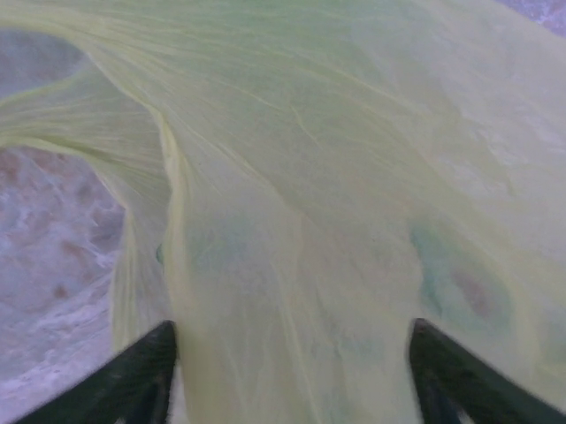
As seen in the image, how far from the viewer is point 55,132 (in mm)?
141

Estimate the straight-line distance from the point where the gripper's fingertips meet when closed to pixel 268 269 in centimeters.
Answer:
6.8

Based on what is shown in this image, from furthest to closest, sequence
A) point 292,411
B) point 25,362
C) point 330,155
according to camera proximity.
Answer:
point 330,155
point 292,411
point 25,362

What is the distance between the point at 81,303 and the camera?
135 mm

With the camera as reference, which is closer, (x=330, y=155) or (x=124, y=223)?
(x=124, y=223)

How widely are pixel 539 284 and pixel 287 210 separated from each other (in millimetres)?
168

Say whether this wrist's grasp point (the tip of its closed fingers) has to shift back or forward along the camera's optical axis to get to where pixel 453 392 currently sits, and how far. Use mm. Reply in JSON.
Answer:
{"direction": "back", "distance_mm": 26}

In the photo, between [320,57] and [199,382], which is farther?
[320,57]

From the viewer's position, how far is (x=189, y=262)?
15.1 centimetres

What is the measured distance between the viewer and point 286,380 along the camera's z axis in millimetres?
155

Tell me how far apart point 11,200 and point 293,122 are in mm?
126

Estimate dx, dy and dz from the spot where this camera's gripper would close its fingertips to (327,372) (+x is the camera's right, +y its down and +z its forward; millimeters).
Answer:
(17, 40, 66)

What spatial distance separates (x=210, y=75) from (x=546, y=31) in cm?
24.1

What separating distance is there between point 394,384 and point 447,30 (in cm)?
21.3

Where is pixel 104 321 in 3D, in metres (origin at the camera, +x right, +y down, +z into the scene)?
(-0.072, 0.043, 0.137)

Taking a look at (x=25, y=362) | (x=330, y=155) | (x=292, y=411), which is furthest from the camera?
(x=330, y=155)

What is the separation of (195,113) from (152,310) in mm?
90

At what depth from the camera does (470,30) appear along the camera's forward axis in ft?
0.733

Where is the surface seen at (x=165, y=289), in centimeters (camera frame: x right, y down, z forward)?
(-5.1, 3.2, 14.5)

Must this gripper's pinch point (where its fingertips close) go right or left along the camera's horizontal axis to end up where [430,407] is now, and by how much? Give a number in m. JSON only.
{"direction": "right", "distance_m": 0.032}

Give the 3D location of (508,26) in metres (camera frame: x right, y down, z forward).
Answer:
(0.152, -0.127, 0.233)

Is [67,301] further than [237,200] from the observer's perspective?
No

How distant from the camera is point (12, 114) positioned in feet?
0.450

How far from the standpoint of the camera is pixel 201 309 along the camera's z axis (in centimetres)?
14.9

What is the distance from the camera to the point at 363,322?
0.171 m

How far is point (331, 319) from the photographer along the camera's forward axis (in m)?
0.167

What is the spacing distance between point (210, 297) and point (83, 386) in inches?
3.57
